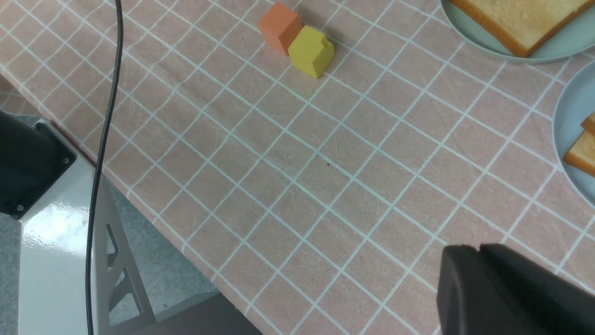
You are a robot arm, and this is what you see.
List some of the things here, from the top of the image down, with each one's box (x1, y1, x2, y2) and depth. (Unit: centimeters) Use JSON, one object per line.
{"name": "green plate", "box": [441, 0, 595, 64], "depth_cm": 42.6}
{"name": "orange block", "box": [258, 3, 303, 56], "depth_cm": 45.8}
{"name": "yellow block", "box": [288, 26, 334, 79], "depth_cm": 44.7}
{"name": "light blue plate", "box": [552, 61, 595, 207], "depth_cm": 40.5}

